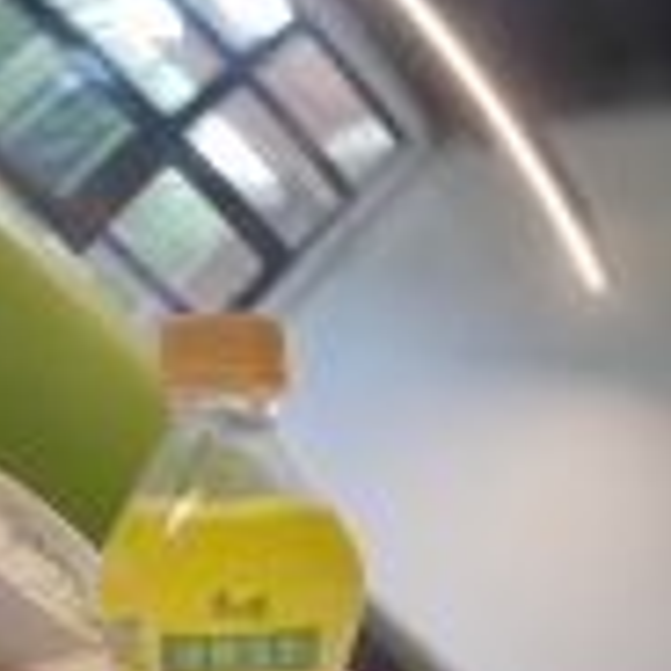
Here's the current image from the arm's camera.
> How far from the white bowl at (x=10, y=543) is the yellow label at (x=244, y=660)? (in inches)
about 16.0 in
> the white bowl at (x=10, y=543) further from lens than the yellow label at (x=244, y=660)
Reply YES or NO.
YES
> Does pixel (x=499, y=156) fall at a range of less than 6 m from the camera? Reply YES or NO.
YES
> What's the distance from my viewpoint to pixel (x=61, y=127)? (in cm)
about 271.2 cm
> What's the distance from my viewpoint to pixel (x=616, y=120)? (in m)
about 2.264 m
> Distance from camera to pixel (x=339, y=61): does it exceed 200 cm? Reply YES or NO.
YES
